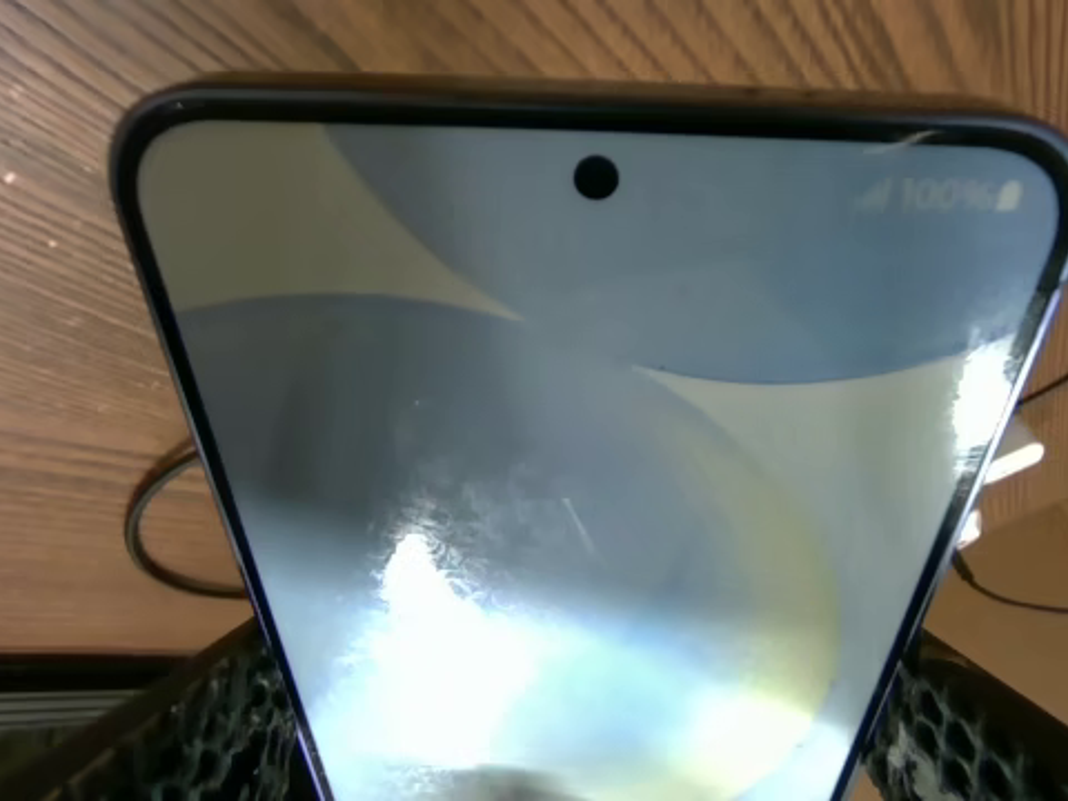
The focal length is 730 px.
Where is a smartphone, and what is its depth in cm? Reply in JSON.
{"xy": [604, 332], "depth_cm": 6.3}
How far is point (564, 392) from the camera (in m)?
0.07
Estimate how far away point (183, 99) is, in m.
0.06
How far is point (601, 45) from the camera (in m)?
0.17
